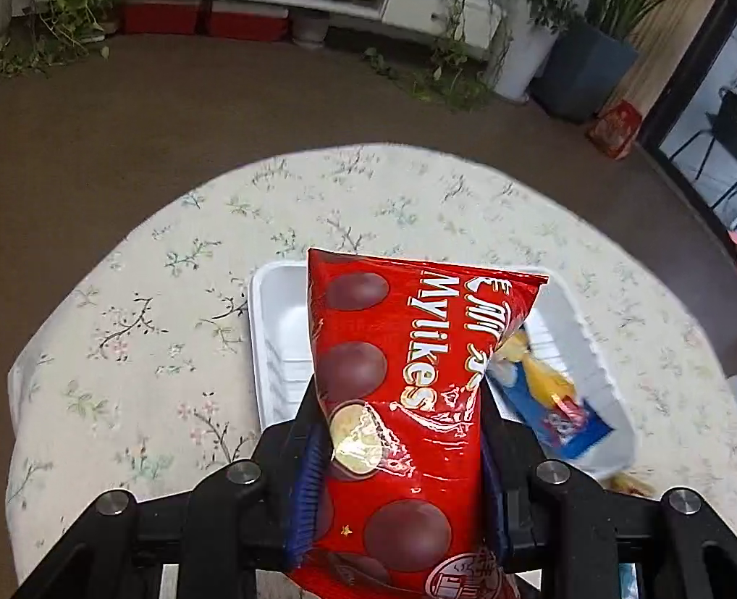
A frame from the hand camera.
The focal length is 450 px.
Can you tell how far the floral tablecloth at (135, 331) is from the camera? Somewhere near 0.28 m.
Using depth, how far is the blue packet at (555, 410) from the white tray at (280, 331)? Around 0.21 m, point to point.
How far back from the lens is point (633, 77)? I'd say 1.91 m.
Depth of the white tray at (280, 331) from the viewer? 0.32 m.
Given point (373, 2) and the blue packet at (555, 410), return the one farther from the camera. I'd go with point (373, 2).
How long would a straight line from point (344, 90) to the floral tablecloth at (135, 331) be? They're about 1.53 m apart.
